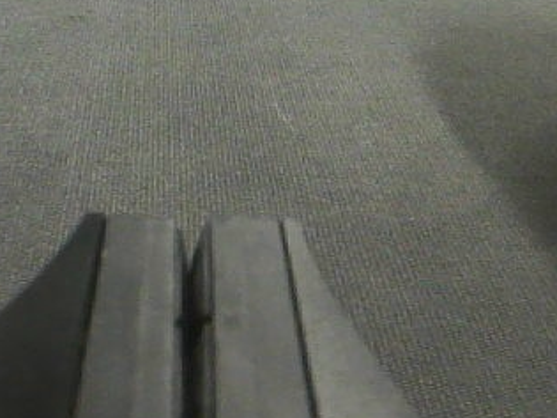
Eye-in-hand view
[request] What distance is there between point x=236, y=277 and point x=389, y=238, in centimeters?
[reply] They're about 25.4 centimeters apart.
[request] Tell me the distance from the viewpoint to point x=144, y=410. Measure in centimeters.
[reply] Its depth is about 7.7 centimeters.
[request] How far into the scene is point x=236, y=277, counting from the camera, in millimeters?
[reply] Somewhere near 100 millimeters.
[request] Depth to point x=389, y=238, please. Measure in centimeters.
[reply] It's roughly 34.9 centimeters from the lens.
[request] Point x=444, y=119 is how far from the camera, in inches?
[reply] 17.1 inches.
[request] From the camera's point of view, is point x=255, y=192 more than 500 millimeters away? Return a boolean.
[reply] False
